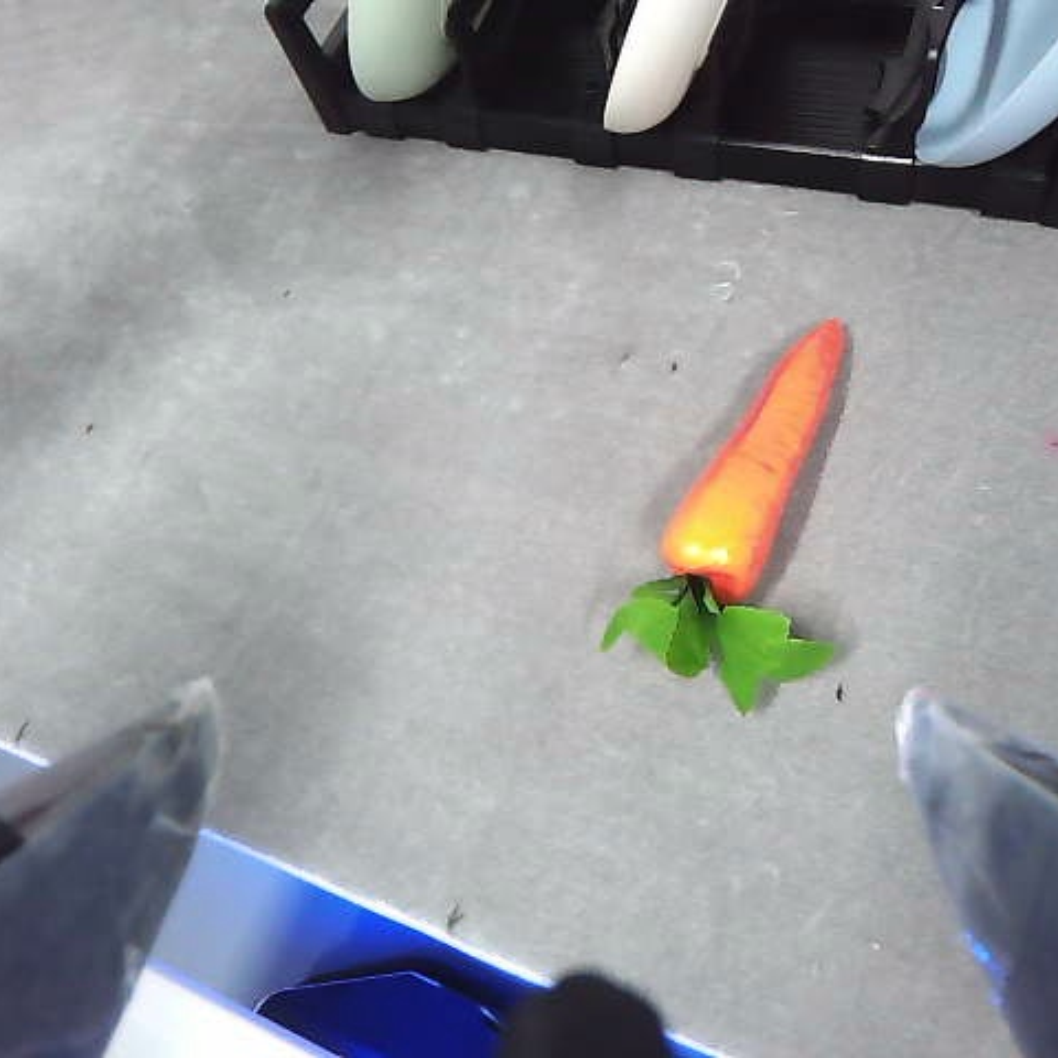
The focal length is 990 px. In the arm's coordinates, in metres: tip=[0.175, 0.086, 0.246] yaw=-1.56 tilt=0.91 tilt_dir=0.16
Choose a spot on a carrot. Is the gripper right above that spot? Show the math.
Carrot: pixel (719, 534)
Going straight down, the gripper lands at: (695, 952)
Gap right in the image ≈ 0.020 m
Gap up in the image ≈ 0.136 m
Image right, in the arm's axes = (cos(yaw), sin(yaw)) = (cos(-1.56), sin(-1.56)) = (0.011, -1.000)
Image up, in the arm's axes = (-sin(yaw), cos(yaw)) = (1.000, 0.011)
Move = gap right × image right + gap up × image up = 0.020 × (0.011, -1.000) + 0.136 × (1.000, 0.011) = (0.136, -0.019) m
Target = tip + move = (0.175, 0.086) + (0.136, -0.019) = (0.311, 0.067) m
Length of the move = √(0.136² + (-0.019)²) = 0.137 m
Lined up (within 0.02 m)? 0.137 ≥ 0.02, so no
